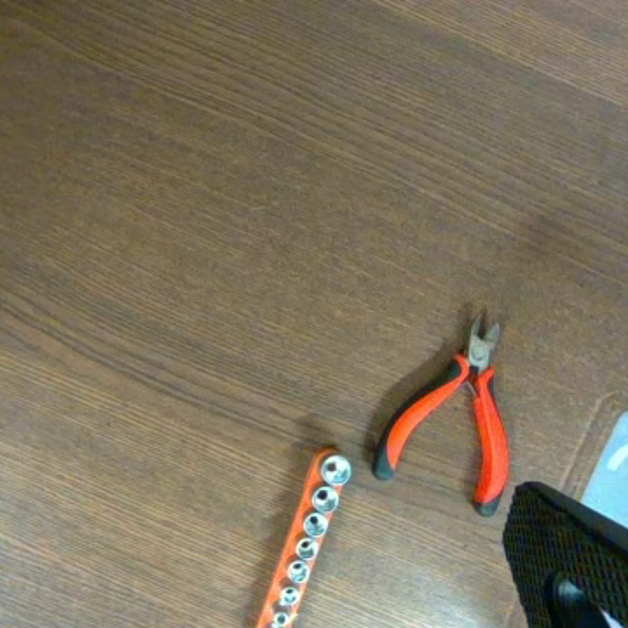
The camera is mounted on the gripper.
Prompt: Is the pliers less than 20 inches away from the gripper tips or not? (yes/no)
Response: yes

